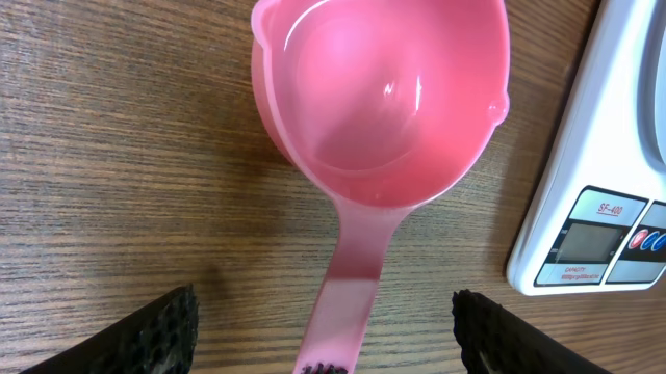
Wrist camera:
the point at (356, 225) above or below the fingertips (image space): above
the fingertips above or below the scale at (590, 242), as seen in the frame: below
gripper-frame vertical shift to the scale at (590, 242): 1.2 inches down
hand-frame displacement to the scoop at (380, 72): 0.6 inches right / 2.3 inches up / 1.8 inches forward
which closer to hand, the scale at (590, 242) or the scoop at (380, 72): the scoop
